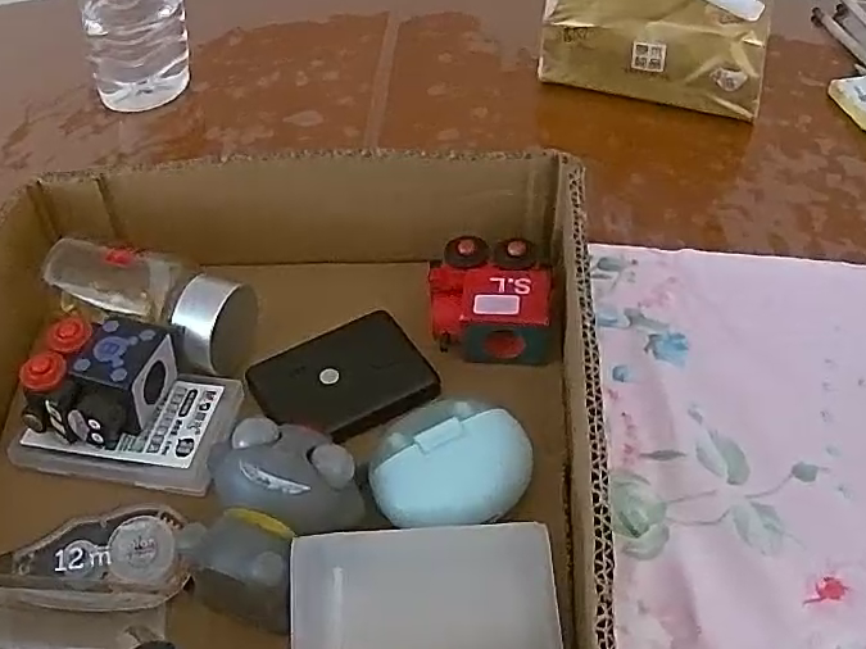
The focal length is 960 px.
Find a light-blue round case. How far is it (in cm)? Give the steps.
Pixel: (452, 468)
Endpoints: (370, 467), (531, 456)
Apparent span = sqrt((531 - 370)^2 + (467 - 456)^2) = 161 px
True span: about 5.8 cm
Depth = focal length * true span / apparent span = 960 * 5.8 / 161 = 34.6 cm
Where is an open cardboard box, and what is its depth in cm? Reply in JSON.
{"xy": [593, 379], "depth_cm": 31.9}
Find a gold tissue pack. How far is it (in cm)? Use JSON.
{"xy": [651, 45], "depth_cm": 51.0}
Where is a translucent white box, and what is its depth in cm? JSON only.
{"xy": [426, 609], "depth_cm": 28.7}
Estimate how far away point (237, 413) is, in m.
0.38
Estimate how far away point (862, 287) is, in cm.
45.2
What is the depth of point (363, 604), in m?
0.29
